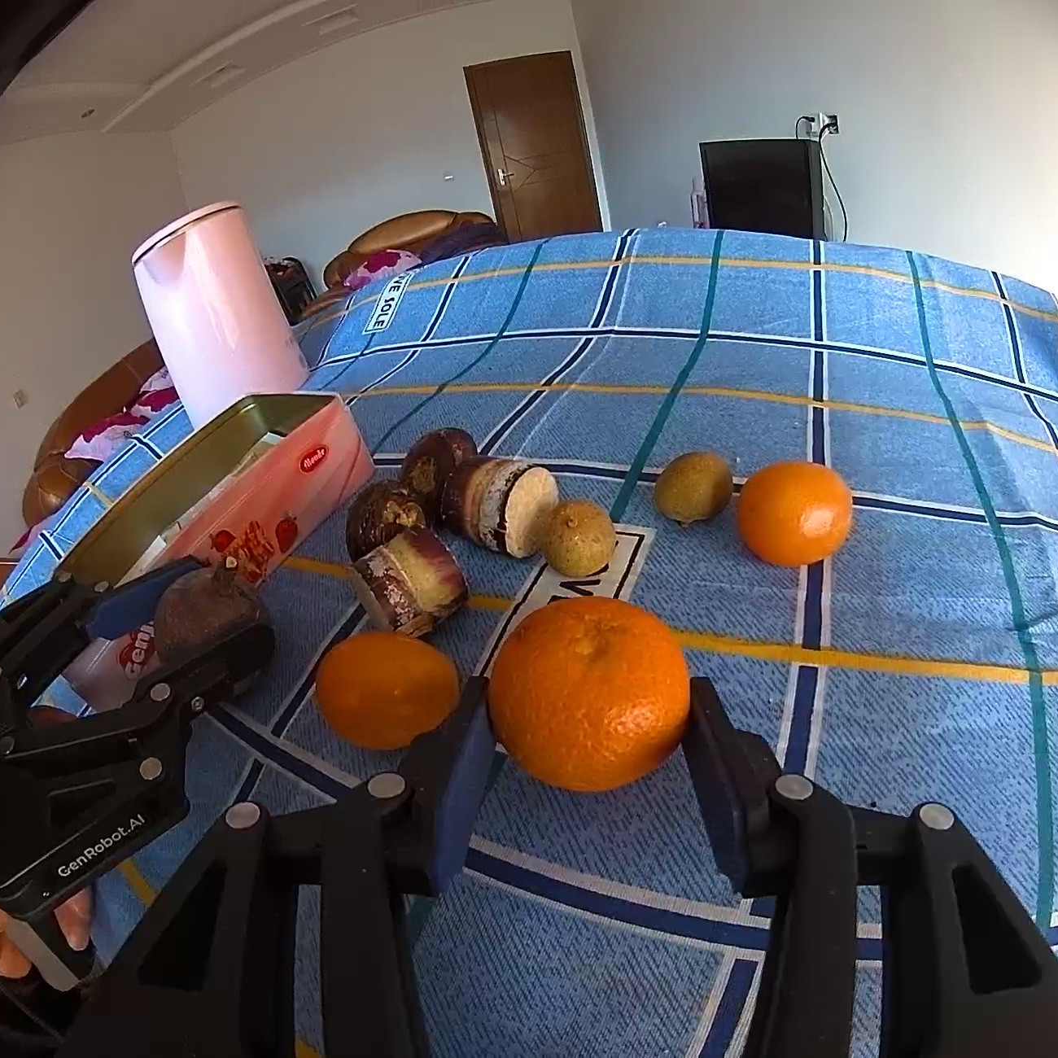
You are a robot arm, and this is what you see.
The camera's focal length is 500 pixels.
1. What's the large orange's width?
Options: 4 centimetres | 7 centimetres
4 centimetres
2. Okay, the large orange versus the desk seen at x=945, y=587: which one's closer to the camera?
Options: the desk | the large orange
the large orange
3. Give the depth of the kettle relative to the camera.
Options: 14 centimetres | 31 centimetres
31 centimetres
